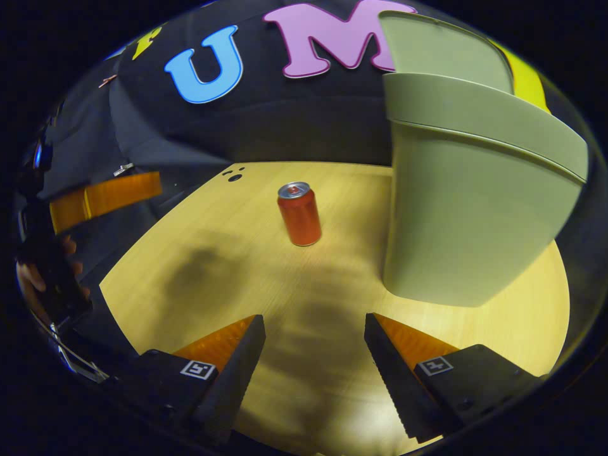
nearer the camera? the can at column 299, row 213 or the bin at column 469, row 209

the bin

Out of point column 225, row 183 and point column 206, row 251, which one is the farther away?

point column 225, row 183

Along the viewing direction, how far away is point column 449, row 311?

20.1 cm

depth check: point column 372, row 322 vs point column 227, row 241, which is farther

point column 227, row 241

